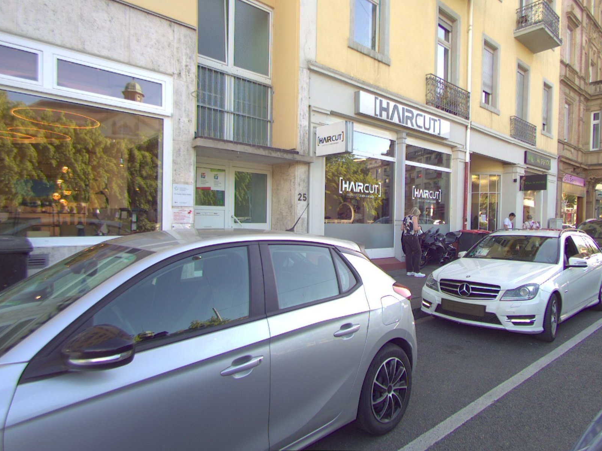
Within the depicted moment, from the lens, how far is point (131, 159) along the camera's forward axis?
8199mm

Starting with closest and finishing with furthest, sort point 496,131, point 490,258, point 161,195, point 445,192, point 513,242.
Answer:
1. point 490,258
2. point 161,195
3. point 513,242
4. point 445,192
5. point 496,131

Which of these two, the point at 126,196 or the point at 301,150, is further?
the point at 126,196

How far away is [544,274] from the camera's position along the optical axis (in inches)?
190

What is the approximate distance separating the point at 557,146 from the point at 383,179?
12.7m

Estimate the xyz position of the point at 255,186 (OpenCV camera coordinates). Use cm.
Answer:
(-108, -90, 893)

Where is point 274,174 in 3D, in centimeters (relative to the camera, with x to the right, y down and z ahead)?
(-59, -109, 830)

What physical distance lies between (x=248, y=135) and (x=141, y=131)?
6.93ft

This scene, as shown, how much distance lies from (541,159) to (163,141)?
53.8ft

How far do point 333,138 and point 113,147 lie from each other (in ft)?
18.7

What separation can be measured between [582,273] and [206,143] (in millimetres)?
6179

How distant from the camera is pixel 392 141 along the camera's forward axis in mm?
10161

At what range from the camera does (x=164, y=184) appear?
20.0 feet

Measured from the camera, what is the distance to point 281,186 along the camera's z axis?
26.6 ft

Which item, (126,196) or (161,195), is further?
(126,196)

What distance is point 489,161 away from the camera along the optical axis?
14958 millimetres

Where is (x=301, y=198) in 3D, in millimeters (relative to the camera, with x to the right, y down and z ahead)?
(12, -549, 7745)

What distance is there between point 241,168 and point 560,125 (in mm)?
17212

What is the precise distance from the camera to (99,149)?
35.1ft

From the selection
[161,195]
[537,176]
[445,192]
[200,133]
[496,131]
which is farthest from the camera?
[537,176]

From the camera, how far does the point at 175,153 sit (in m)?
6.16

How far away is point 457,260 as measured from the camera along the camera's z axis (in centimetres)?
596

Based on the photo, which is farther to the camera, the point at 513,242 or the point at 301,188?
the point at 301,188
